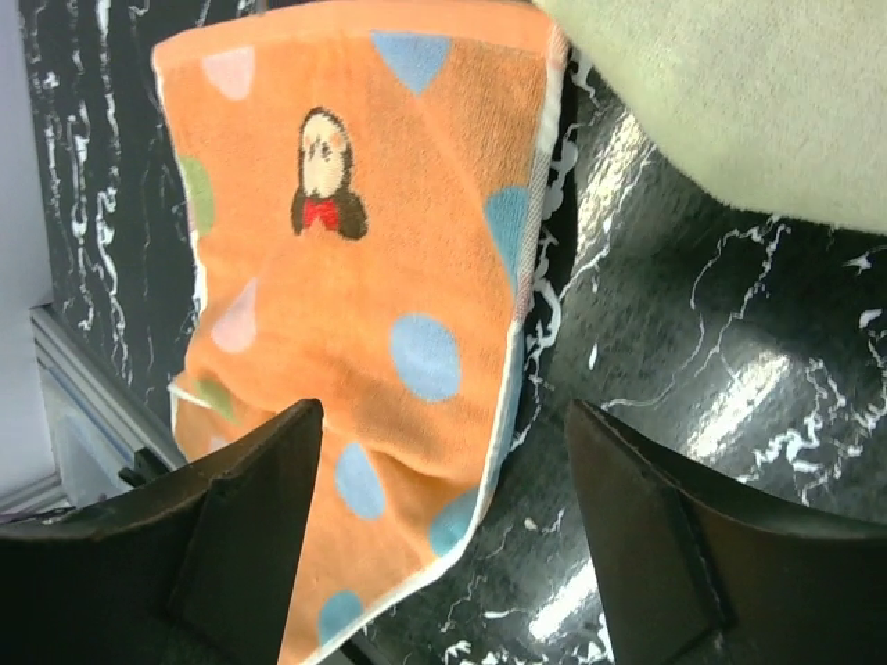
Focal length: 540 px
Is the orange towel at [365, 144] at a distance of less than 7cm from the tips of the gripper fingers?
no
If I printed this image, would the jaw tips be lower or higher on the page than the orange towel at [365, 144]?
lower
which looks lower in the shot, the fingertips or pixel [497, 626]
pixel [497, 626]
